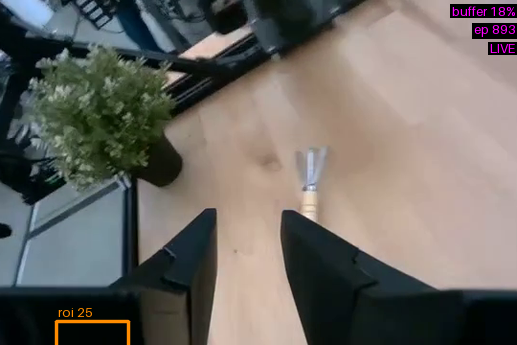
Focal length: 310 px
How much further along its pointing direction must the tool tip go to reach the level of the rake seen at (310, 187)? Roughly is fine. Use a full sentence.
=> For the fingertips to be even with the rake seen at (310, 187), the arm must advance 216 millimeters.
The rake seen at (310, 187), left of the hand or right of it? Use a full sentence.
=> To grasp the rake seen at (310, 187), the jaws have to slide right.
